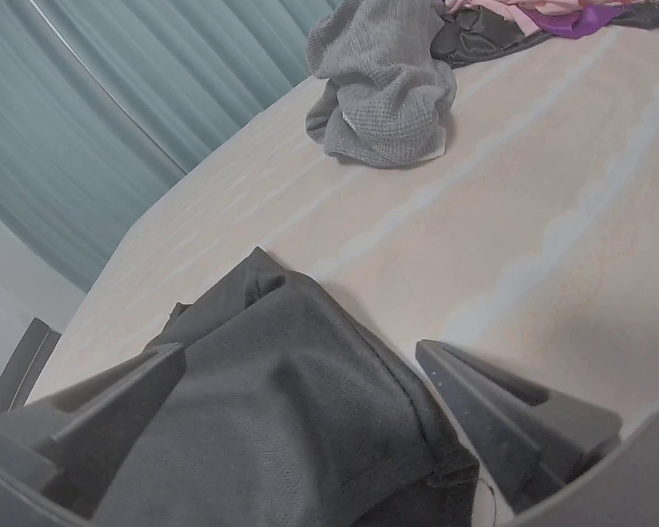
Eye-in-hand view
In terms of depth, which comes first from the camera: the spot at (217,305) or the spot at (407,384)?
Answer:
the spot at (407,384)
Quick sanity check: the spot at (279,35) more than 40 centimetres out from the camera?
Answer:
yep
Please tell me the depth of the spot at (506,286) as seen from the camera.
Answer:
10.0 centimetres
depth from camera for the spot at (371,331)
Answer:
12.3 centimetres
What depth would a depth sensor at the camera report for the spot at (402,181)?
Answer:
17.4 centimetres
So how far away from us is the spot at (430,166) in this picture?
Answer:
16.7 centimetres
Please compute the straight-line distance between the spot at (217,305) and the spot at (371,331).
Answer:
9.9 centimetres
